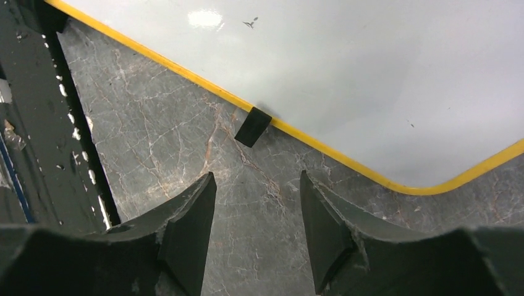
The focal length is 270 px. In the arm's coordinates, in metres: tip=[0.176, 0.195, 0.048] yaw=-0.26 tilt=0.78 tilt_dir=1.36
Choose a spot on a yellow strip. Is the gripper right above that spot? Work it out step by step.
Yellow strip: pixel (513, 150)
Spot straight below the gripper: (261, 165)
Gap right in the picture ≈ 0.171 m
Gap up in the picture ≈ 0.012 m
Picture right, in the arm's axes = (cos(yaw), sin(yaw)) = (cos(-0.26), sin(-0.26)) = (0.966, -0.257)
Picture up, in the arm's axes = (-sin(yaw), cos(yaw)) = (0.257, 0.966)
Move = gap right · picture right + gap up · picture up = 0.171 · (0.966, -0.257) + 0.012 · (0.257, 0.966) = (0.168, -0.032) m
Target = tip + move = (0.176, 0.195) + (0.168, -0.032) = (0.344, 0.163) m
Length of the move = √(0.168² + (-0.032)²) = 0.171 m
Lined up (within 0.02 m)? 0.171 ≥ 0.02, so no
